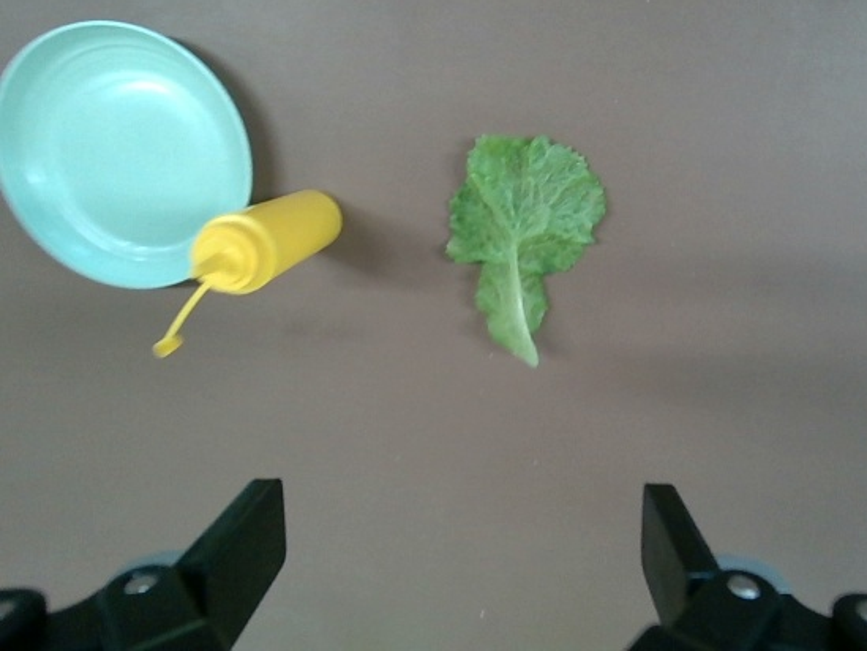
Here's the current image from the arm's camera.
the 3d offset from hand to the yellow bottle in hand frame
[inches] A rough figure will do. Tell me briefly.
It's 5 inches left, 2 inches up and 7 inches forward.
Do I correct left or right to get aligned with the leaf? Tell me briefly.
The answer is right.
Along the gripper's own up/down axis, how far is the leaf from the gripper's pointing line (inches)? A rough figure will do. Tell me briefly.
It's 3 inches up.
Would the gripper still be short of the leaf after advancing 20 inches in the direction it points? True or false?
False
